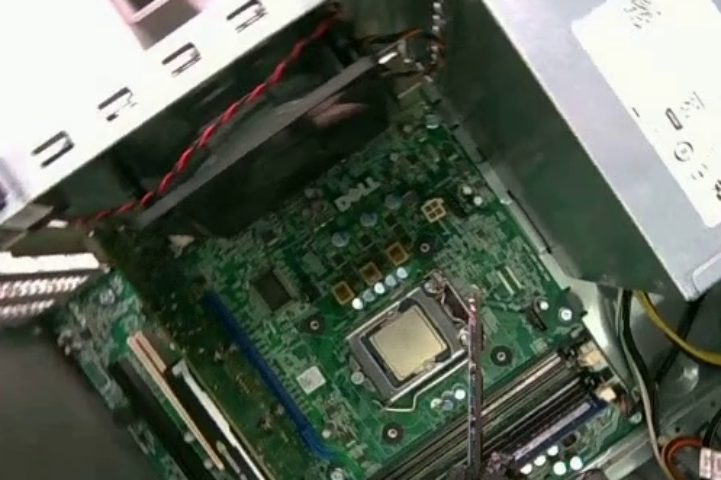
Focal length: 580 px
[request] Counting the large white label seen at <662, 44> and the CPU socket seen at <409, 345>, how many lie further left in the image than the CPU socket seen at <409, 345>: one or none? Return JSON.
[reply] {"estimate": "none"}
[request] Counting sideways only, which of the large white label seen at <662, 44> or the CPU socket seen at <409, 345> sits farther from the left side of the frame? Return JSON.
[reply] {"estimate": "the large white label"}
